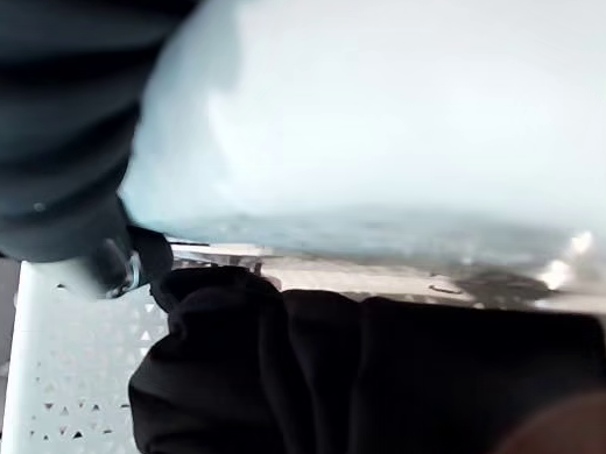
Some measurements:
In the comparison between the point at [603, 198] and the point at [498, 434], the closer to the camera is the point at [603, 198].
In this photo, of the point at [291, 220] and the point at [191, 104], the more distant one is the point at [291, 220].
Measured in 3D, the distance from the point at [191, 104] to the point at [249, 225] is 1.8 inches.
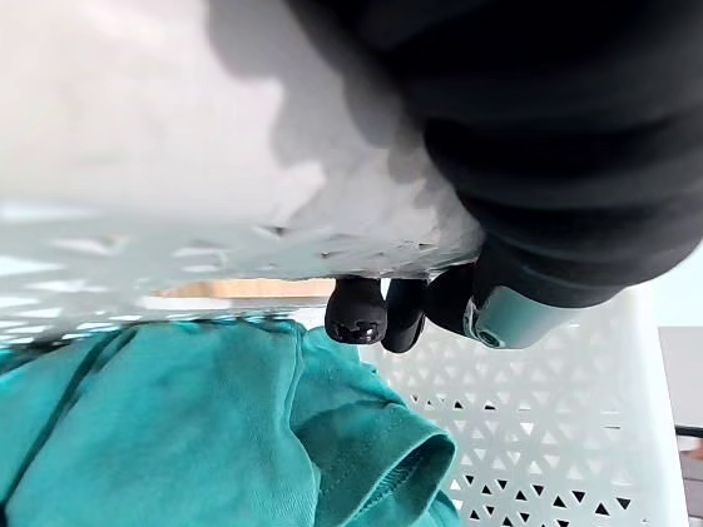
In the comparison between the point at [544, 268] and the point at [356, 307], the closer to the camera is the point at [544, 268].
In this photo, of the point at [293, 373] and the point at [407, 210], the more distant one is the point at [293, 373].
Measured in 3D, the distance from the point at [293, 373] to the point at [345, 281] is 1.9 inches.
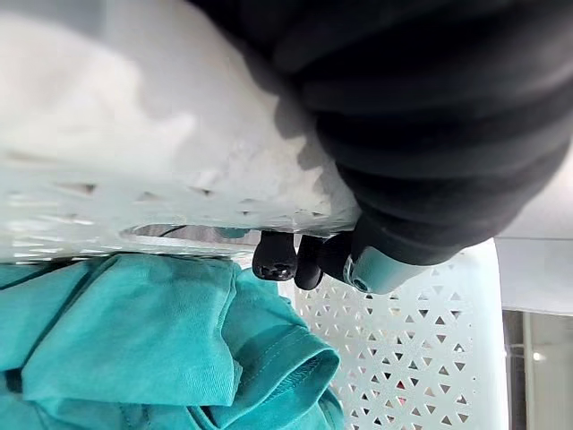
In the comparison between the point at [212, 385] and the point at [466, 209], the closer to the camera is the point at [466, 209].
In this photo, of the point at [67, 262] and the point at [14, 146], the more distant one is the point at [67, 262].
Measured in 3D, the distance from the point at [14, 146] to the point at [212, 385] is 4.2 inches.
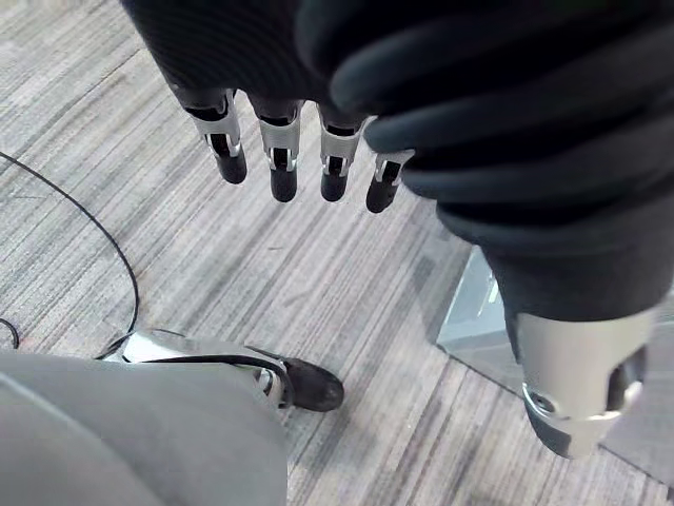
In this photo, of the point at [124, 452] and the point at [554, 481], the more distant one is the point at [554, 481].
Measured in 3D, the distance from the point at [124, 452] to the point at [340, 238] is 19.2 inches.
